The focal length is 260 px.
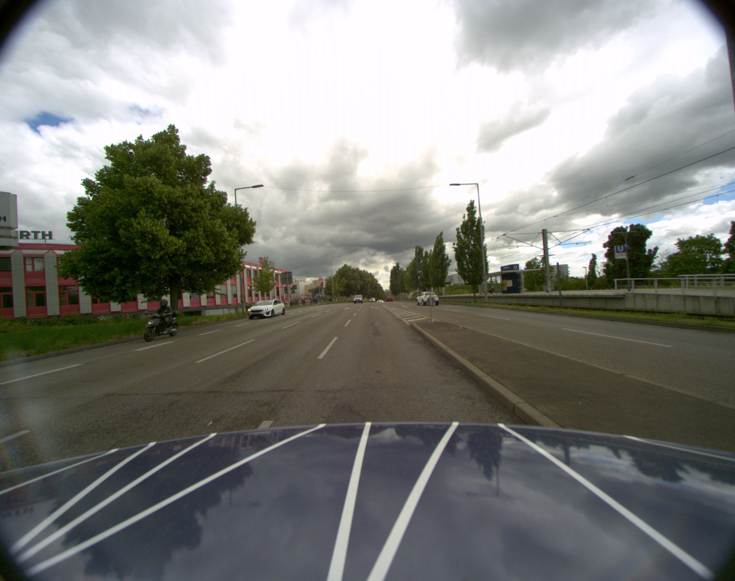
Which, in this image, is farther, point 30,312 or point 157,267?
point 30,312

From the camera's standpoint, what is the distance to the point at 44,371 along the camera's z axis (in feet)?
22.3

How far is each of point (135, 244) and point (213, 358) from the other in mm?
8841

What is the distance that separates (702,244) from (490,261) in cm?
6526

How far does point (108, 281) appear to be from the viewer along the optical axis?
502 inches

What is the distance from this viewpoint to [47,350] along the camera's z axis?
28.4 feet

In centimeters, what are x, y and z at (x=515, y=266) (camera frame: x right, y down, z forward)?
(1758, -323, 3101)

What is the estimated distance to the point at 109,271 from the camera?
13272 mm

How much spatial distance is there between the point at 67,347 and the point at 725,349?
1942 cm

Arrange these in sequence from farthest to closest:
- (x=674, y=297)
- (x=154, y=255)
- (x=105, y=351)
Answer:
(x=674, y=297) > (x=154, y=255) > (x=105, y=351)

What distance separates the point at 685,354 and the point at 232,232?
20854mm

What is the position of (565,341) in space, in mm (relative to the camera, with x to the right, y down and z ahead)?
(5959, 1447, 7825)

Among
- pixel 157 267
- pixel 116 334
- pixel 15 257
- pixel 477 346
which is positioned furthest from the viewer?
pixel 15 257

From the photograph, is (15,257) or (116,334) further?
(15,257)

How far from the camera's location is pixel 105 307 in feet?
89.3

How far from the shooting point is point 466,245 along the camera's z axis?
25791 millimetres

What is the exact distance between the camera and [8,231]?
15.8m

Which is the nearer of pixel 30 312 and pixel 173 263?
pixel 173 263

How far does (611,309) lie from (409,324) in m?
14.8

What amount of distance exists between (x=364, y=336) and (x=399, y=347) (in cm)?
234

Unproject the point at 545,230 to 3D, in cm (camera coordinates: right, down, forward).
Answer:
(1764, -631, 2584)

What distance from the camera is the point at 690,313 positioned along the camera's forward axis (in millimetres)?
13468

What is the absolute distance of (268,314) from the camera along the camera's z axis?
19.1m
